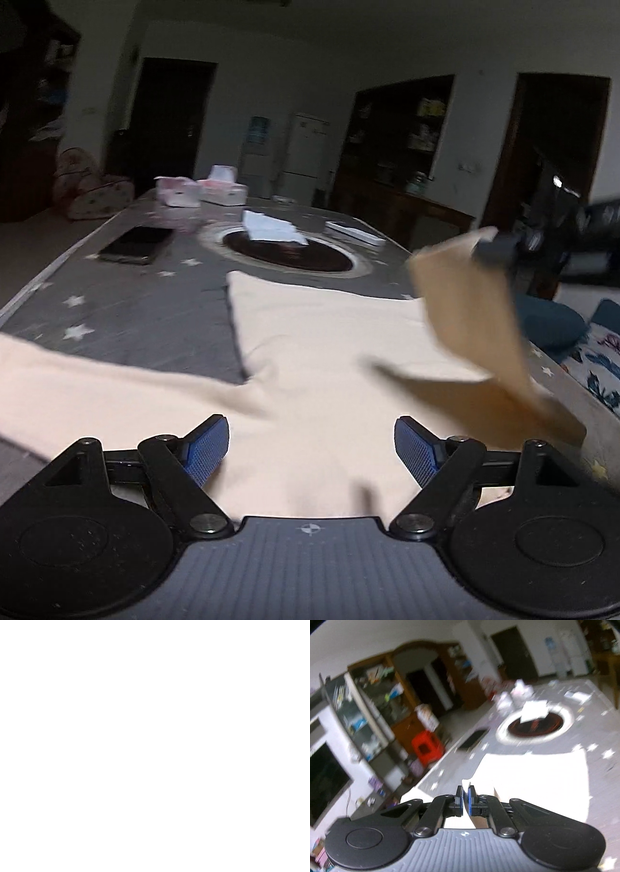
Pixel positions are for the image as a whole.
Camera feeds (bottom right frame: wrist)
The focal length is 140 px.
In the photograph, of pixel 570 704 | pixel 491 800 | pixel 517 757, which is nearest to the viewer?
pixel 491 800

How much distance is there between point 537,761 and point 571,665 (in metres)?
4.46

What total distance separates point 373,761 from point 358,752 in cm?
31.8

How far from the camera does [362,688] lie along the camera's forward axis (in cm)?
162.9

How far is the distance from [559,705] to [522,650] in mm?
4438

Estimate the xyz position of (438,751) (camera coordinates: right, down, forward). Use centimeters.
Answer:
(-38.6, -3.5, 208.2)

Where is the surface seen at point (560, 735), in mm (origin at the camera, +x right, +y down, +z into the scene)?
(276, -55, 346)

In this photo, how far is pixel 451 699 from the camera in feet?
15.39

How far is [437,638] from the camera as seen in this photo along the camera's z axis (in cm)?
274.8

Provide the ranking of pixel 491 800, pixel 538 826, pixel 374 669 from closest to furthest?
1. pixel 538 826
2. pixel 491 800
3. pixel 374 669

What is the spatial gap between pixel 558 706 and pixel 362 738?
184.3cm

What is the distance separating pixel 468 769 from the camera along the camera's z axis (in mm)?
427

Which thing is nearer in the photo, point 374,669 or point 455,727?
point 374,669

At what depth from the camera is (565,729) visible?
35.6 centimetres

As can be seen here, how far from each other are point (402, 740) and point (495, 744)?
1905mm

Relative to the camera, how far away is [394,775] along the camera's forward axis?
1857mm

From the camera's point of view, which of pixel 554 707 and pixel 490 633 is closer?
pixel 554 707

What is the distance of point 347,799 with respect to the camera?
1.39 metres

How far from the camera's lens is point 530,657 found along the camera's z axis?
342.2 centimetres

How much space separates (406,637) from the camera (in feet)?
6.74

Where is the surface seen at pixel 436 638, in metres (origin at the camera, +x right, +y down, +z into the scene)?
(-0.708, -2.948, 2.737)

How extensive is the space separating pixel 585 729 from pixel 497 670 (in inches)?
168.76

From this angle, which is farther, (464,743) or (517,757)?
(464,743)
